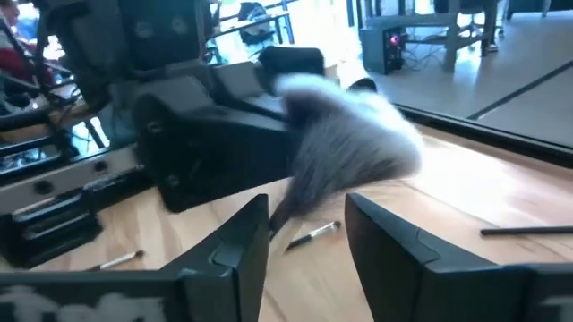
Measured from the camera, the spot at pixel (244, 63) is 0.15m away.
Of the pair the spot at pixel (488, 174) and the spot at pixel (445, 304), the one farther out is the spot at pixel (488, 174).
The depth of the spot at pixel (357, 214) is 0.09m.
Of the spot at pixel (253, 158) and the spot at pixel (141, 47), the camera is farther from the spot at pixel (141, 47).
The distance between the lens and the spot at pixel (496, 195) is 0.31m.
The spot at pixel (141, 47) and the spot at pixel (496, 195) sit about 0.36m from each other.
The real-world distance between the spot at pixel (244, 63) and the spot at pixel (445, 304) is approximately 0.13m.
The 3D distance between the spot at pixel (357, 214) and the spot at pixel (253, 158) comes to 0.04m.
